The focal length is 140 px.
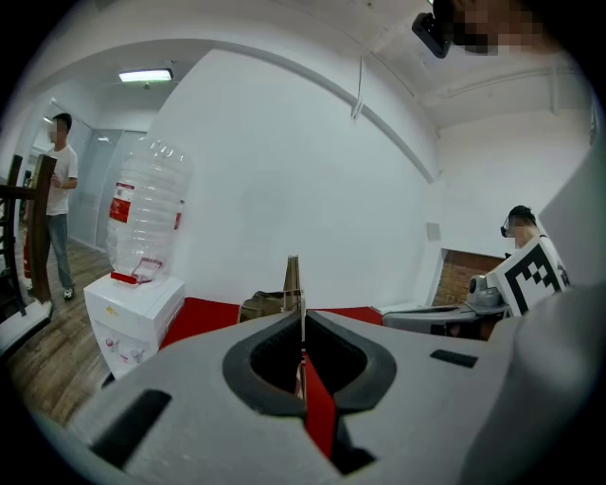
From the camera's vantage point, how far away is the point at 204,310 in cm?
49.3

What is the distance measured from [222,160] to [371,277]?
44.90 inches

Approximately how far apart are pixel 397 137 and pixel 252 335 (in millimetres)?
1501

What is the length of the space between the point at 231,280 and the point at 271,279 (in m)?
0.188

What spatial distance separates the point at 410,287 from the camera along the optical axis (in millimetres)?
1287

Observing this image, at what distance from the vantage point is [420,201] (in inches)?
47.48

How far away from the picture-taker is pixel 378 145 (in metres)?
0.880

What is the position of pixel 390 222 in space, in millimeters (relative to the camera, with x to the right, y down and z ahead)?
(675, -148, 999)

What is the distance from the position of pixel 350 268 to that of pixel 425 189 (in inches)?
52.69

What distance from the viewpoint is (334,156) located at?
74.0cm

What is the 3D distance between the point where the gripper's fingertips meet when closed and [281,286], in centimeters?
63.1

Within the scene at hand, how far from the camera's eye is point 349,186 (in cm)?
80.3

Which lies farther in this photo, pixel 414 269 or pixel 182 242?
pixel 414 269

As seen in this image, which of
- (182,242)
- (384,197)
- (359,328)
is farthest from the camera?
(384,197)

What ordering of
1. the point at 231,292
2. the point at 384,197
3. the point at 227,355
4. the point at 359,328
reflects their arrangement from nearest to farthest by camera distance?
the point at 227,355, the point at 359,328, the point at 231,292, the point at 384,197

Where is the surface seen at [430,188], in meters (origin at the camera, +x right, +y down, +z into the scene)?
(1.507, -0.631, 1.305)

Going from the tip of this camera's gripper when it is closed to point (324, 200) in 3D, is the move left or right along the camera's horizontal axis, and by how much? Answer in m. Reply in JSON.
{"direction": "right", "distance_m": 0.105}

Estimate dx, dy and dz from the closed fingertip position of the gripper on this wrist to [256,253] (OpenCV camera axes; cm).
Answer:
(-22.3, 0.3, 52.5)

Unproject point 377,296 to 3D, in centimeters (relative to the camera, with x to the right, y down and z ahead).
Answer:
(59.8, 44.3, 103.7)

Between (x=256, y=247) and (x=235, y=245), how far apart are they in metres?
0.093

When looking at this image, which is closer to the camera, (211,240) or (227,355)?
(227,355)

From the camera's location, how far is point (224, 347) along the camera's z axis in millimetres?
51

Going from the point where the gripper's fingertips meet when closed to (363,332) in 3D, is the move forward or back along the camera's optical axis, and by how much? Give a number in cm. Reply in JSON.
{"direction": "back", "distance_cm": 4.4}

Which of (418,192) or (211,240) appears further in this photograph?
(418,192)

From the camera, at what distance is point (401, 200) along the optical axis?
41.15 inches

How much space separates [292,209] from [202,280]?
531 mm

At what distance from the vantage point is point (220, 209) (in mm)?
549
